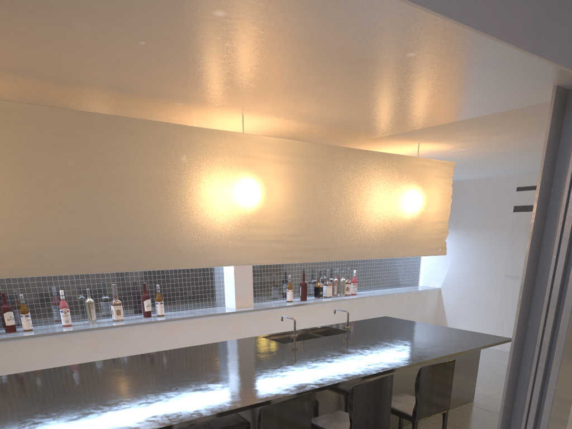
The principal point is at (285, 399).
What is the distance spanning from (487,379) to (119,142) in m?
2.39

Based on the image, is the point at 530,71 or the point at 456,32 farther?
the point at 530,71

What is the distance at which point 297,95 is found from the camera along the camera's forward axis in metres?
1.31

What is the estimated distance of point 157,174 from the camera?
1.37 meters

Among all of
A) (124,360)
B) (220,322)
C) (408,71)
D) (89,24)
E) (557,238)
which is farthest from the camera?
(220,322)

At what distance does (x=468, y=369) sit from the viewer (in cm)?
235

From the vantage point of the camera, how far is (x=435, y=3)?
0.82 meters

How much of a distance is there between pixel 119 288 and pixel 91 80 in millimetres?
1413

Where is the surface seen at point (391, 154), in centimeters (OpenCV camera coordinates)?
(44, -101, 190)

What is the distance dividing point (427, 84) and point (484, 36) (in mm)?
321

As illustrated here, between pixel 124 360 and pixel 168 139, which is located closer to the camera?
pixel 168 139

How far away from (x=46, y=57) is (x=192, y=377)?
946mm

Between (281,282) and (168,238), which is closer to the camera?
(168,238)

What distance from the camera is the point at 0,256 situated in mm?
1200

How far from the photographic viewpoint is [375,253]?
200cm

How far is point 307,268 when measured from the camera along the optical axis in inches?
127

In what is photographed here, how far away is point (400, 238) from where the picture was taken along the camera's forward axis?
2.07 m

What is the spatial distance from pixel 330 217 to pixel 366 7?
3.29ft

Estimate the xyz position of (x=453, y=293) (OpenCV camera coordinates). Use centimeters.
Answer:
(137, -86, 375)

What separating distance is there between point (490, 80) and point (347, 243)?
771 mm

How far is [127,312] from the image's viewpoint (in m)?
2.57

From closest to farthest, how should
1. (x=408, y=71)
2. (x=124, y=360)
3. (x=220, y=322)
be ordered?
(x=408, y=71) → (x=124, y=360) → (x=220, y=322)

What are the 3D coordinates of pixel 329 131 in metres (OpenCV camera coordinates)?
(0.17, -1.04, 1.78)
